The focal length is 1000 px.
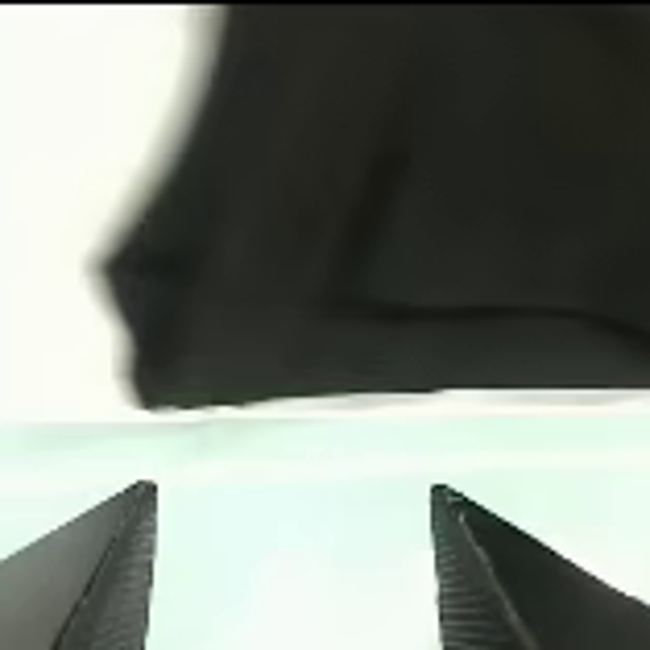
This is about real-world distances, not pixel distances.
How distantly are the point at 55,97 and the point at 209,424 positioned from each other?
11.1 cm

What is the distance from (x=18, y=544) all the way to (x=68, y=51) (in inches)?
5.86

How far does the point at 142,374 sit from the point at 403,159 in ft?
0.344

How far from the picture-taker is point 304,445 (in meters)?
0.334

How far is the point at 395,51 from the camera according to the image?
301mm

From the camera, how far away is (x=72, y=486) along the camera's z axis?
306mm

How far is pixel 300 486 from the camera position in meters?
0.338

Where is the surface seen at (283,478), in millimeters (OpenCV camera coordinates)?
(-14, 52, 335)

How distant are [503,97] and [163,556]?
185 mm

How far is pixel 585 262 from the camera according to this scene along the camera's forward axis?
0.350 meters

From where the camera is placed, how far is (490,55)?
31.2 centimetres

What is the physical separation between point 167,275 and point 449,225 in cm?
9.3

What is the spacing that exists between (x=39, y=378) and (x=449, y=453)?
0.486 ft

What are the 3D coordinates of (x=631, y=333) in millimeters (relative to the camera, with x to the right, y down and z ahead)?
(114, 3, 371)

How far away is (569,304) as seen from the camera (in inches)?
13.86

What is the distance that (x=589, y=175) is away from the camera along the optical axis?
13.36 inches

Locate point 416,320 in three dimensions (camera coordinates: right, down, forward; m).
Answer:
(0.030, -0.001, 0.332)

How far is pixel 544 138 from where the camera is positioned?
0.328m
